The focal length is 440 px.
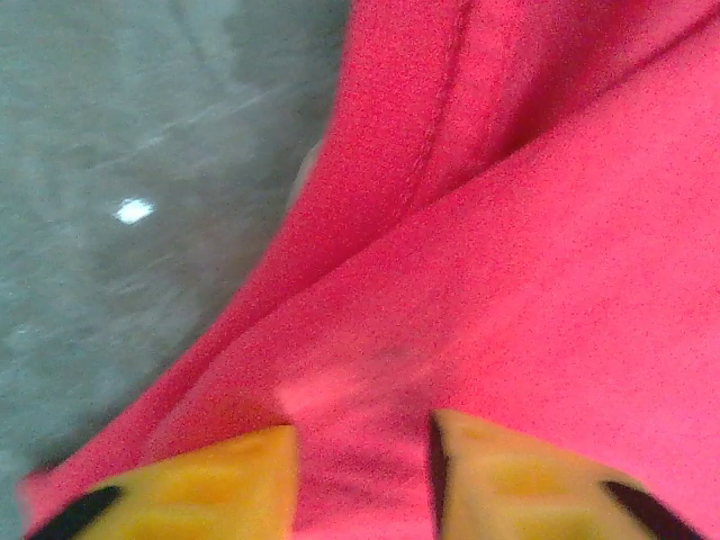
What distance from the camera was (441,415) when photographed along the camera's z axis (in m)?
0.096

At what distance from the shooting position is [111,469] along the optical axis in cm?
10.0

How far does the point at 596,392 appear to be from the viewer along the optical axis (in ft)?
0.362

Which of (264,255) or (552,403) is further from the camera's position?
(552,403)

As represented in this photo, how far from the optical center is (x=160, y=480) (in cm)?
7.1

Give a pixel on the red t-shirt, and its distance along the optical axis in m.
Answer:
(540,259), 0.092 m

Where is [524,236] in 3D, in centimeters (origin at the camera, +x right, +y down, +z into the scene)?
(3.5, -0.7, 9.0)

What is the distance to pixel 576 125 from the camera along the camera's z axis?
3.20 inches

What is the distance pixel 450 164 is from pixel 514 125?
0.55 inches

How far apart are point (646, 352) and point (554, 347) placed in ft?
0.079

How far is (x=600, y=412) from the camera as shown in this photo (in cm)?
11.3

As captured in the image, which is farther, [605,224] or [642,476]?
[642,476]

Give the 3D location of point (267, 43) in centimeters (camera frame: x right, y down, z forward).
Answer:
(-1.4, -3.6, 6.9)

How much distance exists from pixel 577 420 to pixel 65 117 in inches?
5.09

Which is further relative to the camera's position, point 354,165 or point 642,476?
point 642,476

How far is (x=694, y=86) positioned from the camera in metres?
0.079

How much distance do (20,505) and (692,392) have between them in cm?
17.0

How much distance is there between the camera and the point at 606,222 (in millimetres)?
91
